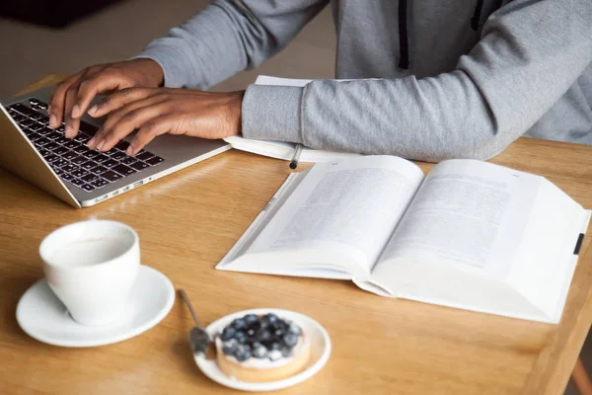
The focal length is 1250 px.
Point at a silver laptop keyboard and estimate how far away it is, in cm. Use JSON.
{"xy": [76, 150], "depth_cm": 161.7}
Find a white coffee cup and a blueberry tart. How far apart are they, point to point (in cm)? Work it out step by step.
White coffee cup: at (92, 269), depth ≈ 117.7 cm
Blueberry tart: at (261, 349), depth ≈ 116.5 cm
Difference across the image ≈ 17.7 cm
Depth difference = 117.7 - 116.5 = 1.2 cm
Straight-line distance = √(difference across the image² + depth difference²) = √(17.7² + 1.2²) = 17.7 cm
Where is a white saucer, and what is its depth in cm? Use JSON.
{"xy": [76, 335], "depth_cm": 122.4}
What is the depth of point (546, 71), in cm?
159.9
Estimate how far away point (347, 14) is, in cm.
197.0
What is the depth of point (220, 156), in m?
1.631
